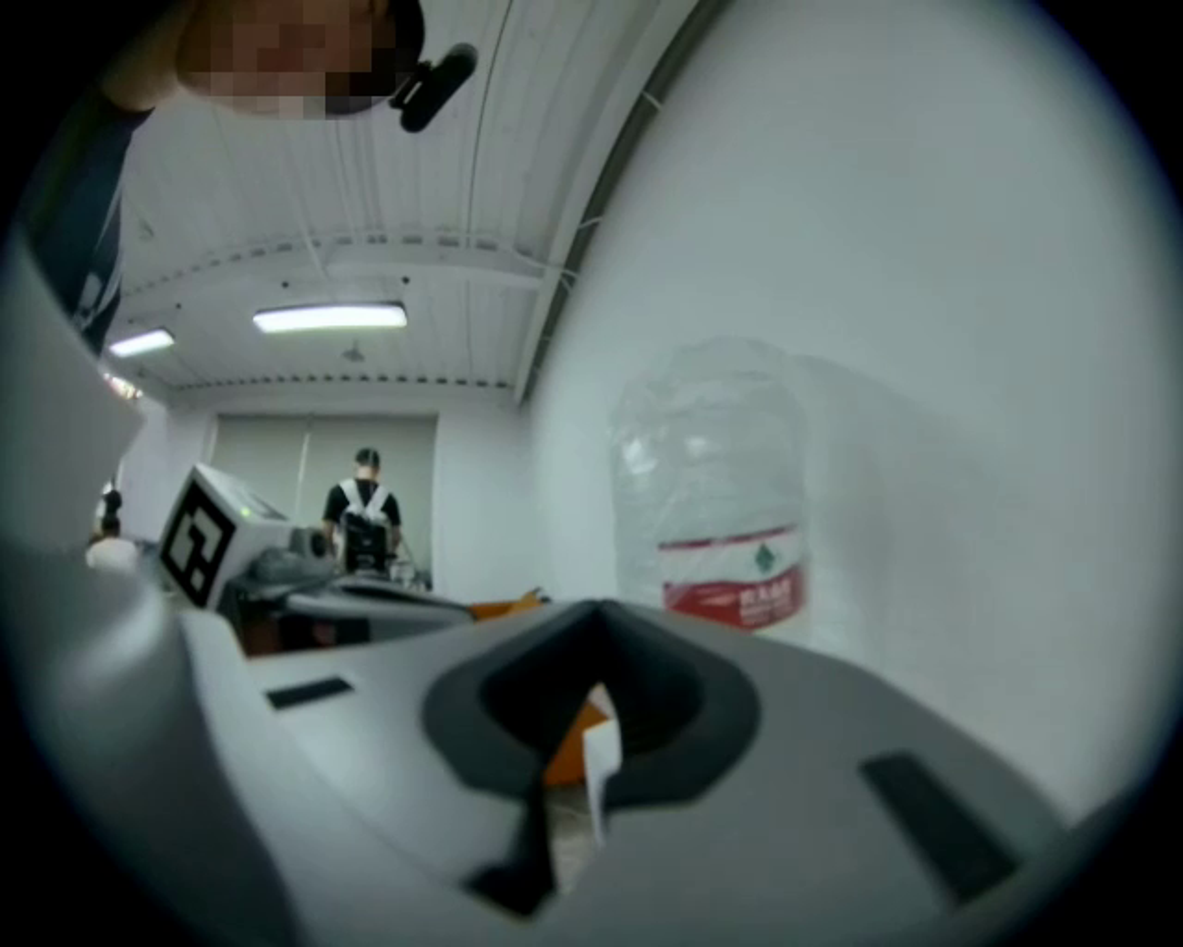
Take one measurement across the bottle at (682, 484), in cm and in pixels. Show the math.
True size ≈ 22.6 cm
Endpoints: (614, 486), (803, 483)
Size in the image = √((803 - 614)² + (486 - 483)²) = 189 px
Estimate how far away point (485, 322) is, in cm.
214.0
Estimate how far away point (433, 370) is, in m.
2.737
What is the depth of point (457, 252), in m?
1.360
